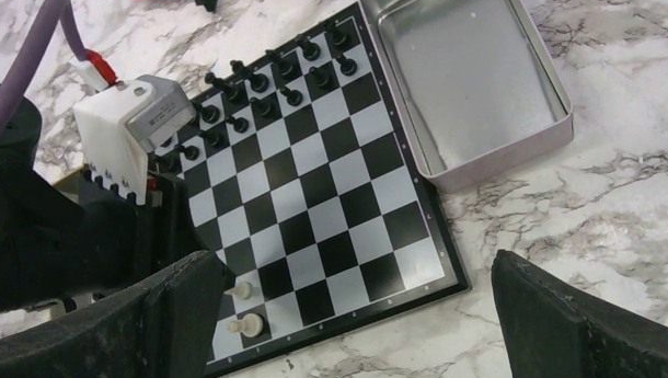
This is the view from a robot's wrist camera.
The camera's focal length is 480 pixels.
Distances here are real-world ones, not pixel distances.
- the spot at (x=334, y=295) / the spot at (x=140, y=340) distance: 29 centimeters
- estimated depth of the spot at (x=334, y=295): 39 centimeters
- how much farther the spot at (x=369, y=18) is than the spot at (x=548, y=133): 11 centimeters
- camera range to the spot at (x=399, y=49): 43 centimeters
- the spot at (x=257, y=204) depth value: 44 centimeters
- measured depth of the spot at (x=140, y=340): 10 centimeters
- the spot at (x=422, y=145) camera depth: 39 centimeters
